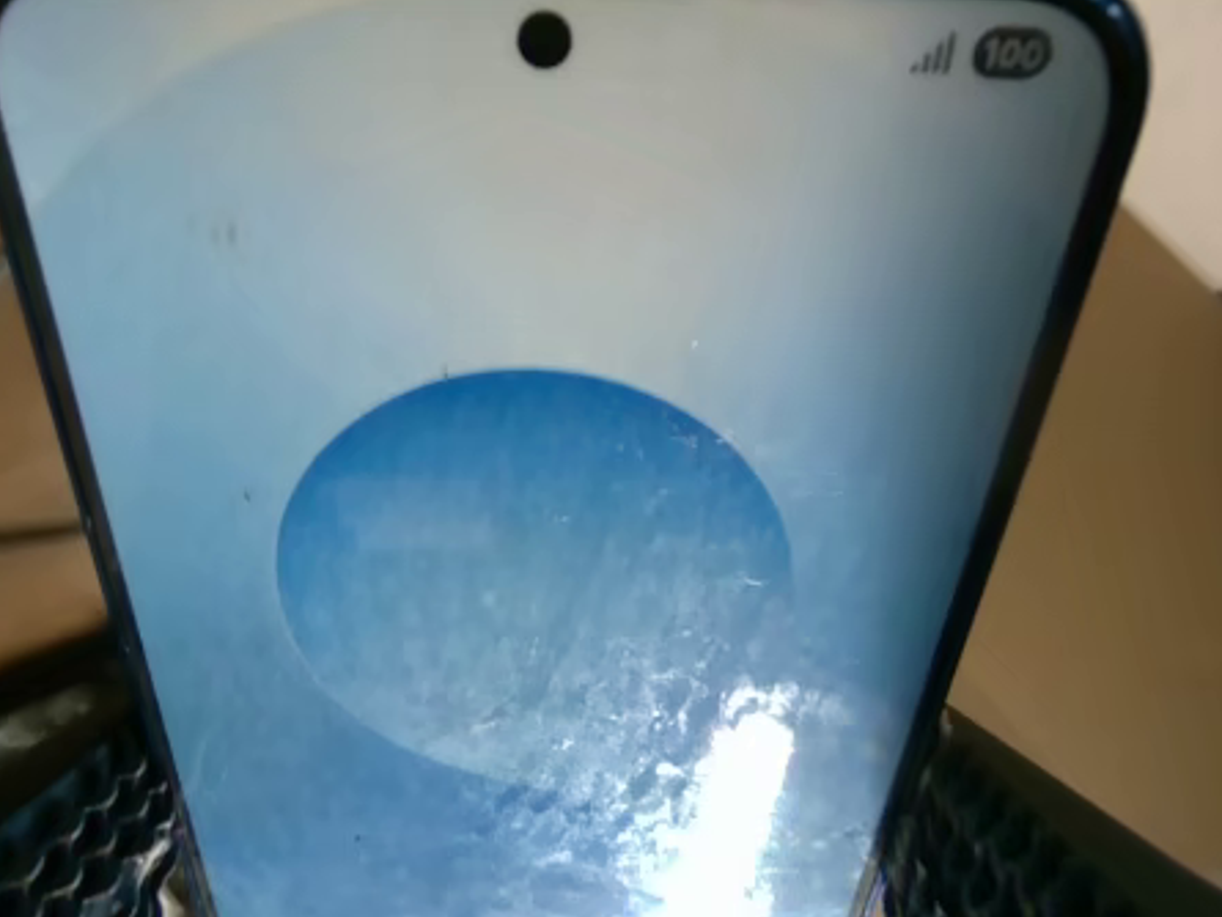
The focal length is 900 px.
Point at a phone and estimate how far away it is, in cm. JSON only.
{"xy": [556, 251], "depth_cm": 6.5}
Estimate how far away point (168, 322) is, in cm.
6.9
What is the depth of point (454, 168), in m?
0.062
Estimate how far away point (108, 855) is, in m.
0.087
